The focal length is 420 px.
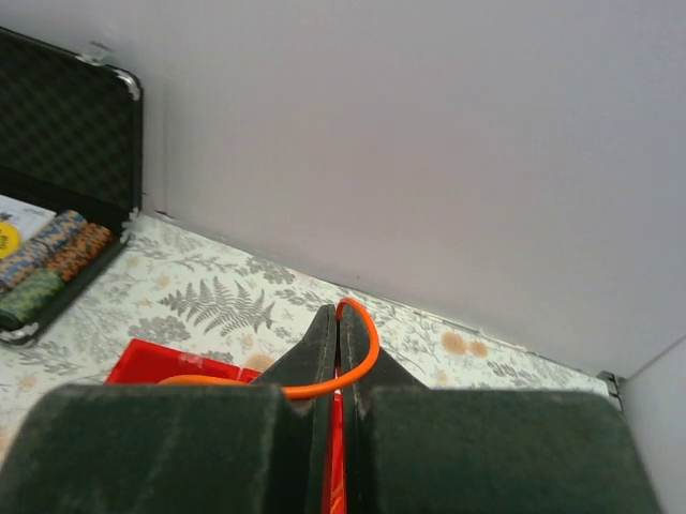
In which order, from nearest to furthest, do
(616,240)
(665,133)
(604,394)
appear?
(665,133) < (616,240) < (604,394)

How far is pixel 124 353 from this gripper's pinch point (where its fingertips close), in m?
0.366

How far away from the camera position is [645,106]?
0.422 meters

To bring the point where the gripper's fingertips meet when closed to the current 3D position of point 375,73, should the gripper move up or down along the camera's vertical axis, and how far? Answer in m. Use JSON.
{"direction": "up", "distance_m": 0.229}

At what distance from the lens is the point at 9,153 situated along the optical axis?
0.604m

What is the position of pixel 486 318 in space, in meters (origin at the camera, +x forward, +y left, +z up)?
(0.663, -0.225, -0.090)

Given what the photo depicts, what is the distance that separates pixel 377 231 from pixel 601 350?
1.306 feet

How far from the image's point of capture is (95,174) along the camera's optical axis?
59.2cm

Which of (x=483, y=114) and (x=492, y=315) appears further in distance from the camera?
(x=492, y=315)

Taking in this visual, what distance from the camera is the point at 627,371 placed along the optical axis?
66.1cm

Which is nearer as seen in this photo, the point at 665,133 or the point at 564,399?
the point at 564,399

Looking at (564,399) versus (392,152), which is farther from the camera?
(392,152)

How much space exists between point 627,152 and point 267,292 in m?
0.485

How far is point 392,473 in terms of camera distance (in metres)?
0.031

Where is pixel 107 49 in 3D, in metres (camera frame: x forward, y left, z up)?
(0.515, 0.291, 0.262)

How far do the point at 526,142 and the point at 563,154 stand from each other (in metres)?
0.043

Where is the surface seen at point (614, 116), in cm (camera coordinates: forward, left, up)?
(43.5, -28.3, 15.2)

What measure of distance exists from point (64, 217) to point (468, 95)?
54.9 centimetres

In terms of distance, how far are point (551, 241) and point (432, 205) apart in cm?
16.2

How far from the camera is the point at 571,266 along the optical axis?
564mm

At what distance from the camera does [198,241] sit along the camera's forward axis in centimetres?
66.6

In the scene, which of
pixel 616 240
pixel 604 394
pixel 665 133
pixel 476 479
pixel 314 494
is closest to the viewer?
pixel 476 479

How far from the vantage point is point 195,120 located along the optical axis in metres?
0.559

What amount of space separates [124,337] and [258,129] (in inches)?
12.43

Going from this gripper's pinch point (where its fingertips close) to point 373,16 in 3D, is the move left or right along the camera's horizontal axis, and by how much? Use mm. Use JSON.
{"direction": "right", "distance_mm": 32}

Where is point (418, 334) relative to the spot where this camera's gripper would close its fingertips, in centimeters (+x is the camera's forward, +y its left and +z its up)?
(48.7, -11.5, -9.1)

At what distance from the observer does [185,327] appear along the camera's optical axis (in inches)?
21.86
